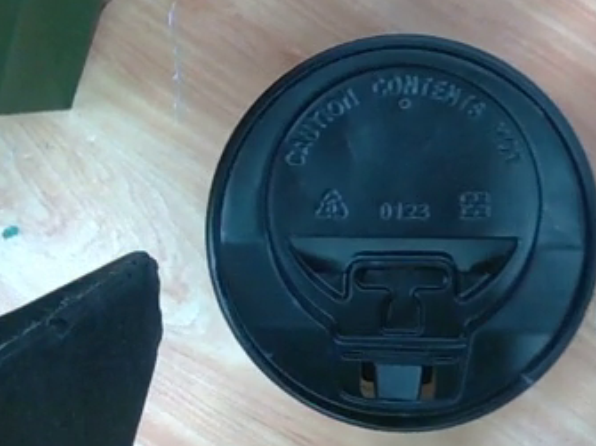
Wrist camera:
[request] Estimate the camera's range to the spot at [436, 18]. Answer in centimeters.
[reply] approximately 26.2 centimeters
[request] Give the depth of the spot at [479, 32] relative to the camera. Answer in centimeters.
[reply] approximately 26.0 centimeters
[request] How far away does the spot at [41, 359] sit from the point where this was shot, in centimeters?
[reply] approximately 10.9 centimeters
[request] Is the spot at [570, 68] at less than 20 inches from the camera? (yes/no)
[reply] yes
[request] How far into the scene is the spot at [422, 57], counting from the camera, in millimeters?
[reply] approximately 163 millimeters
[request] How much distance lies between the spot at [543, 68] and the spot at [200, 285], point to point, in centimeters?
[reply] approximately 14.2 centimeters
